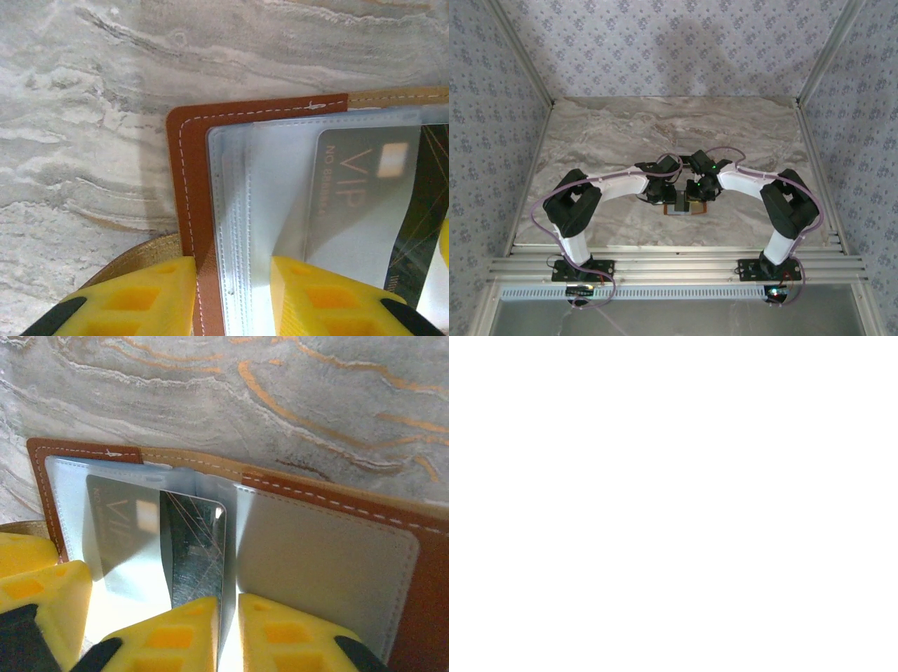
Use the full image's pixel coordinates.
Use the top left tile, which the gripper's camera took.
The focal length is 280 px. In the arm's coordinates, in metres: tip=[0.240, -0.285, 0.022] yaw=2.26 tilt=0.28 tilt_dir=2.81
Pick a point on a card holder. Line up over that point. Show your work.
Card holder: at (189, 210)
Spot straight below the gripper: (231, 270)
Error right in the image ~ -0.012 m
Error up in the image ~ 0.023 m
Image right, in the arm's axes = (cos(yaw), sin(yaw)) = (cos(2.26), sin(2.26)) = (-0.636, 0.772)
Image up, in the arm's axes = (-sin(yaw), cos(yaw)) = (-0.772, -0.636)
Move = error right * image right + error up * image up = -0.012 * (-0.636, 0.772) + 0.023 * (-0.772, -0.636) = (-0.010, -0.024) m
Goal = tip + move = (0.240, -0.285) + (-0.010, -0.024) = (0.230, -0.309) m
Distance to move = sqrt((-0.010)**2 + (-0.024)**2) = 0.026 m
Lined up before moving (within 0.02 m)? 0.026 >= 0.02, so no
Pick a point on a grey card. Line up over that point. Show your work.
Grey card: at (357, 189)
Spot straight below the gripper: (231, 270)
Error right in the image ~ 0.041 m
Error up in the image ~ 0.029 m
Image right, in the arm's axes = (cos(yaw), sin(yaw)) = (cos(2.26), sin(2.26)) = (-0.636, 0.772)
Image up, in the arm's axes = (-sin(yaw), cos(yaw)) = (-0.772, -0.636)
Move = error right * image right + error up * image up = 0.041 * (-0.636, 0.772) + 0.029 * (-0.772, -0.636) = (-0.048, 0.013) m
Goal = tip + move = (0.240, -0.285) + (-0.048, 0.013) = (0.192, -0.272) m
Distance to move = sqrt((-0.048)**2 + 0.013**2) = 0.050 m
Lined up before moving (within 0.02 m)? 0.050 >= 0.02, so no
